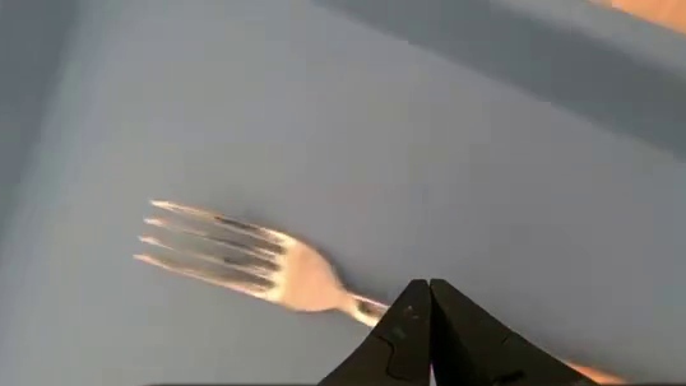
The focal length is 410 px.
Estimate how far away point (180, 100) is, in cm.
14.9
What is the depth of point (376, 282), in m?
0.14
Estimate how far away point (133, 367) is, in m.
0.16
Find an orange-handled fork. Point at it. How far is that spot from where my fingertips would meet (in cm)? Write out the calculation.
Where the fingertips would meet: at (429, 306), depth ≈ 11.0 cm
Orange-handled fork: at (310, 278), depth ≈ 14.2 cm
Forward = object depth - fingertip depth = 14.2 - 11.0 = 3.2 cm
Right of the fingertips ≈ -3.8 cm
Down from the fingertips ≈ -0.4 cm
Distance = √(forward² + right² + down²) = √(3.2² + (-3.8)² + (-0.4)²) = 5.0 cm
